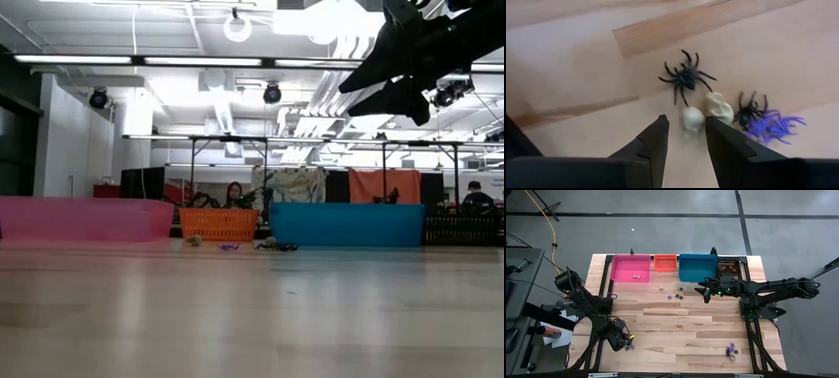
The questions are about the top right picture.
<question>The purple spider at (x=774, y=125): how far in front of the fingers, along the direction the hand points?
a. 1.8 cm
b. 3.3 cm</question>
<answer>a.</answer>
<question>how much do we translate the arm in the plane at right angles to the fingers to target the purple spider at (x=774, y=125)
a. left by 6.8 cm and down by 1.1 cm
b. right by 6.8 cm and down by 1.1 cm</question>
<answer>b.</answer>
<question>Looking at the wrist camera feed, what's the up/down separation between the black spider at (x=685, y=78) and the gripper's pointing line?
a. down by 3.0 cm
b. up by 3.0 cm</question>
<answer>b.</answer>
<question>In which direction and by how much should the end effector translate sideways to align with the black spider at (x=685, y=78)? [cm]</question>
<answer>Left by 0.3 cm.</answer>
